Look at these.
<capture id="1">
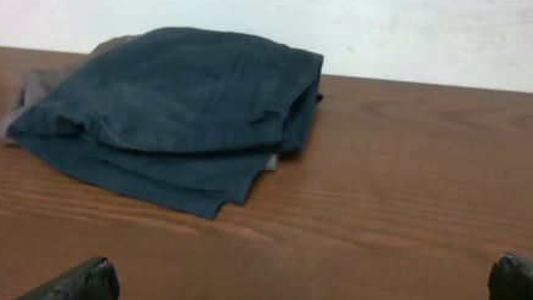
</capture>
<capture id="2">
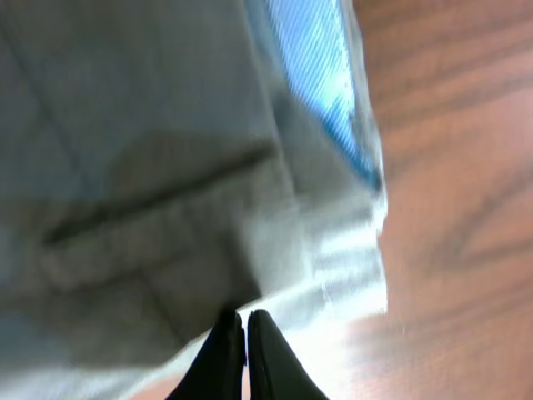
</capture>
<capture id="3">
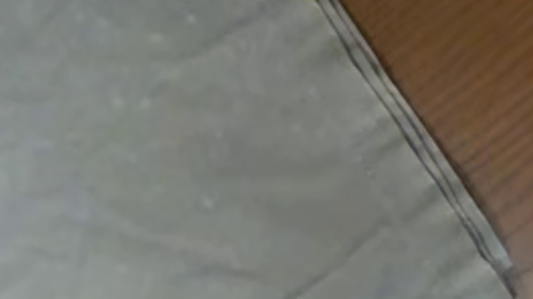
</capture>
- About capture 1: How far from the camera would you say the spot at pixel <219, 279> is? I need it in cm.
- Roughly 29.4 centimeters
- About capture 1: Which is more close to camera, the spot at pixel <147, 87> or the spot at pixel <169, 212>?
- The spot at pixel <169, 212>
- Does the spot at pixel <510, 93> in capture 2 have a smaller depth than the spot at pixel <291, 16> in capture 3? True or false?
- True
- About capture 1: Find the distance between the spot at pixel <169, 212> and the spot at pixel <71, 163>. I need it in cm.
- Roughly 11.5 centimeters
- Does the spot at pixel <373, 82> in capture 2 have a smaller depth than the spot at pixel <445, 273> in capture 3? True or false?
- True
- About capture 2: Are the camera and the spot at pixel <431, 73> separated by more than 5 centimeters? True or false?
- True
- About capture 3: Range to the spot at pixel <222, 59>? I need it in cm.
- Roughly 23.9 centimeters
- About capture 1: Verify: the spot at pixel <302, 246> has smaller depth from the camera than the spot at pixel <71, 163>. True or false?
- True
